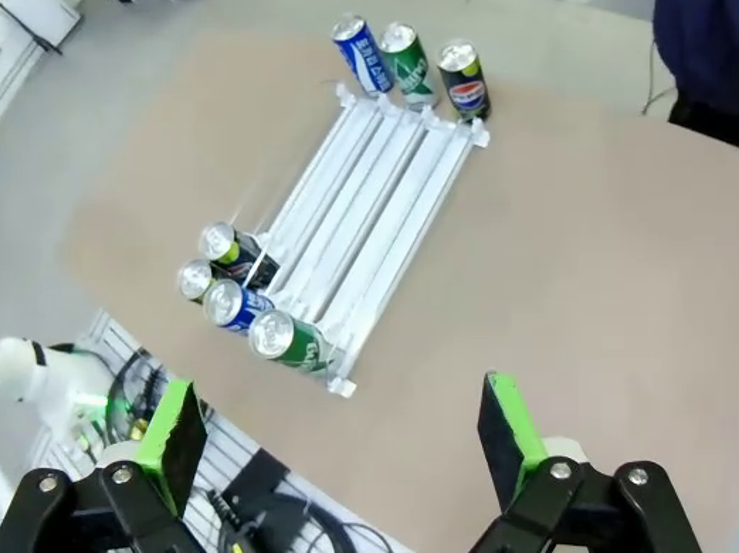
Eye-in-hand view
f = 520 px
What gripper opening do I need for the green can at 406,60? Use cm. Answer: Approx. 4.6 centimeters.
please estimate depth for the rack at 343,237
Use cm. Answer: Approx. 68.0 centimeters.
